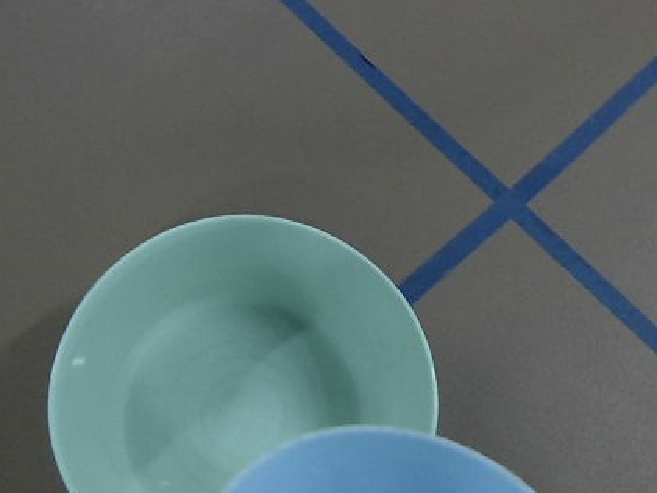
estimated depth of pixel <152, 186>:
298 millimeters
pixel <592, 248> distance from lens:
314 millimeters
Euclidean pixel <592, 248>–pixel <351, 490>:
194 millimeters
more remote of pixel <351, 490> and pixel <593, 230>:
pixel <593, 230>
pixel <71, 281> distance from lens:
275 millimeters
